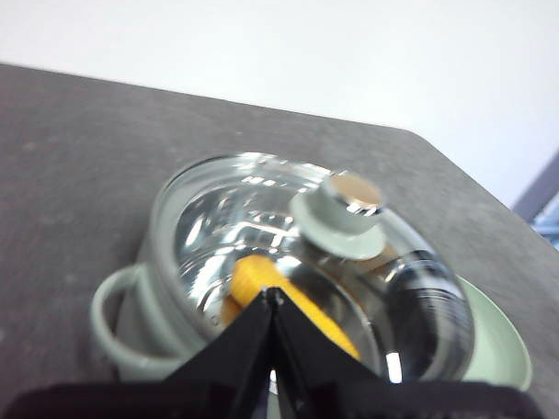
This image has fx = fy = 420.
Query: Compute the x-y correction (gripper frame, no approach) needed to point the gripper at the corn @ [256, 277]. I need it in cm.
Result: Left 1.3 cm, then down 9.2 cm
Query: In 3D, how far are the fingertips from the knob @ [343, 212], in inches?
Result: 5.4 in
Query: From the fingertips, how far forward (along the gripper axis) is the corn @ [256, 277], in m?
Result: 0.185 m
